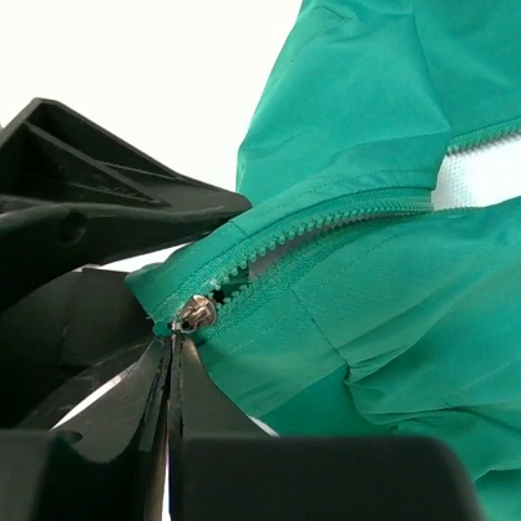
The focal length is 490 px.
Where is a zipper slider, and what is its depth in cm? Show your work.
Pixel: (200, 312)
Opposite edges: (173, 322), (215, 306)
Size in the image = sqrt((215 - 173)**2 + (322 - 306)**2) = 45 px
True size ~ 1.5 cm
Distance from the camera = focal length * true size / size in the image = 490 * 1.5 / 45 = 16.3 cm
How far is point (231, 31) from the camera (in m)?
0.352
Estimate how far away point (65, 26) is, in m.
0.435
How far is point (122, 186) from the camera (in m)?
0.150
